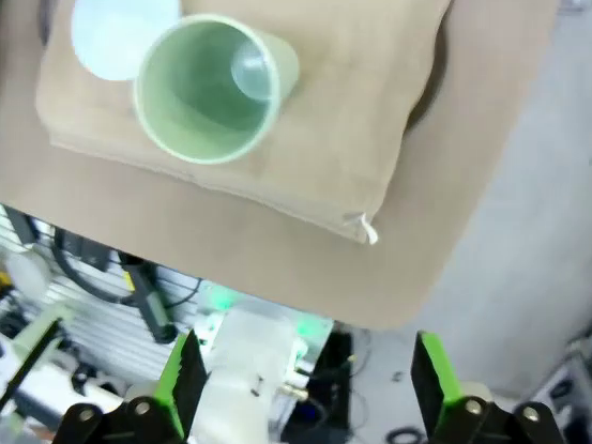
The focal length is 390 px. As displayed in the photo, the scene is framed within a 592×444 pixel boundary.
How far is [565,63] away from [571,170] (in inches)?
16.20

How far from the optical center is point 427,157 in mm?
367

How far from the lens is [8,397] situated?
493mm

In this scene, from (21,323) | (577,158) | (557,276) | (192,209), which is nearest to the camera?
(192,209)

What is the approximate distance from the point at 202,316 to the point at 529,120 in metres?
1.23

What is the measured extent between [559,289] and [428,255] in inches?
58.61

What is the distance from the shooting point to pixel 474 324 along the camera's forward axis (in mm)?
1598

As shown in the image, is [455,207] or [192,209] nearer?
[455,207]

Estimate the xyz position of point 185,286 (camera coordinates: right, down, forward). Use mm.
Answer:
(-200, 115, 678)

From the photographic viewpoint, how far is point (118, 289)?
2.323 feet

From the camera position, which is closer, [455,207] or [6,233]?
[455,207]

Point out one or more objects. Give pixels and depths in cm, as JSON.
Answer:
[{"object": "pale green cup", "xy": [213, 85], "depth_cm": 31.1}]

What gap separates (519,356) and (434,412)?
1983 mm

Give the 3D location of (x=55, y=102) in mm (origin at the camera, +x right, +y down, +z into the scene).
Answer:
(-272, -139, 368)

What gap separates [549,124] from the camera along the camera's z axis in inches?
45.74

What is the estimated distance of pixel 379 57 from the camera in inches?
12.75

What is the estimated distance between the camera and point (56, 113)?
37.4 cm

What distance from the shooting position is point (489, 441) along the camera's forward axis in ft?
0.30
